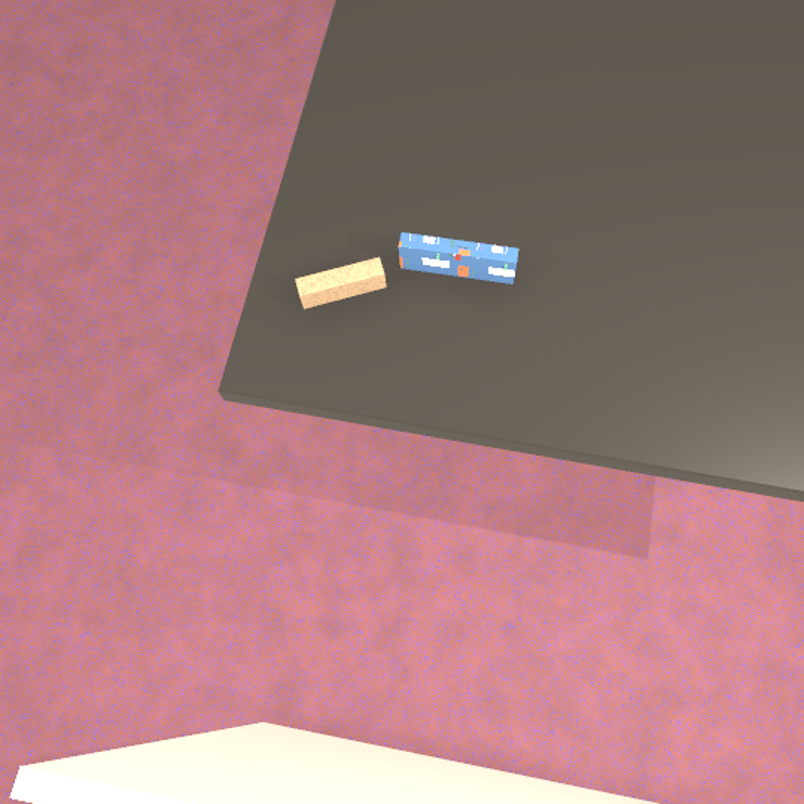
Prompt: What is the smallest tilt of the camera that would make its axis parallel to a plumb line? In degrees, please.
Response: Around 20 deg.

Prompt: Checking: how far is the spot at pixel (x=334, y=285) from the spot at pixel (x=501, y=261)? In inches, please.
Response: Around 7 inches.

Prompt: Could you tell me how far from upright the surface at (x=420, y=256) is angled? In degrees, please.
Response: Around 1 deg.

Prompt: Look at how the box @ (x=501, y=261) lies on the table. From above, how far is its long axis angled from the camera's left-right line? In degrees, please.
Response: Around 10 deg.

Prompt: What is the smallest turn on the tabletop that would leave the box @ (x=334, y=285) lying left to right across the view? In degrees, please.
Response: Around 16 deg.

